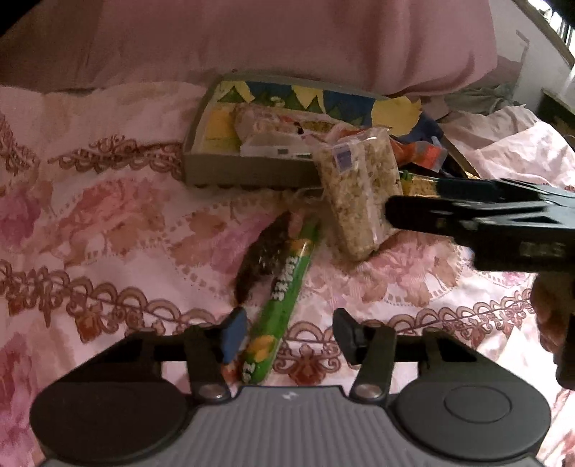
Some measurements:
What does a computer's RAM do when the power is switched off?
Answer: It loses its contents
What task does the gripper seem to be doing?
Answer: Moving packaged items to or from a box
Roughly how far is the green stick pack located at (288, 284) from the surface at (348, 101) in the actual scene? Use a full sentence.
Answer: Measured point to point, the green stick pack located at (288, 284) and the surface at (348, 101) are 373 mm apart.
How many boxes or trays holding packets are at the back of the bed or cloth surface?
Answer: One
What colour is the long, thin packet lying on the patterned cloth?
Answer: The long, thin packet is green.
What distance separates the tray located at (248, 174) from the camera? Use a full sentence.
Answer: From where the picture was taken, the tray located at (248, 174) is about 229 mm away.
